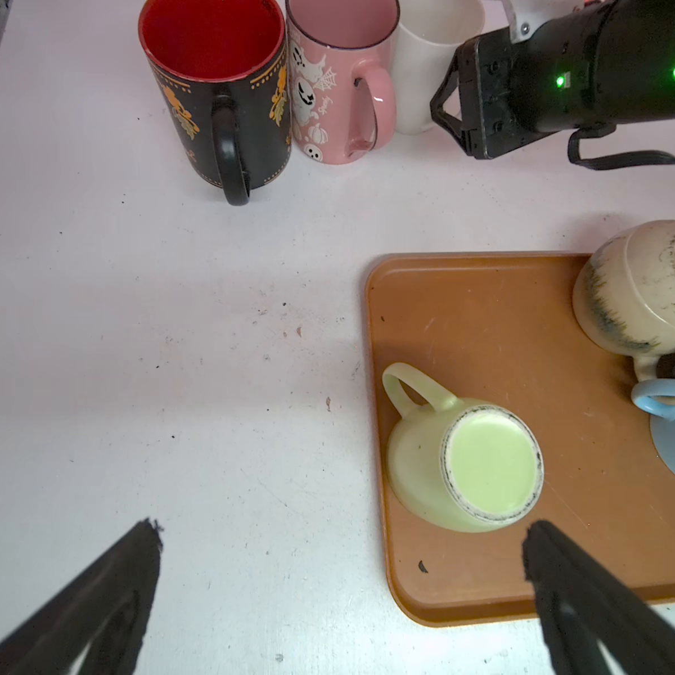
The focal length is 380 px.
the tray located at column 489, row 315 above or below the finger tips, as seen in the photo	above
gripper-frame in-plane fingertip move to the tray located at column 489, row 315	right: 13.5 cm / down: 5.5 cm
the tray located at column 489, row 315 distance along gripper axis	24.9 cm
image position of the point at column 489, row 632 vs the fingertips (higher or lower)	lower
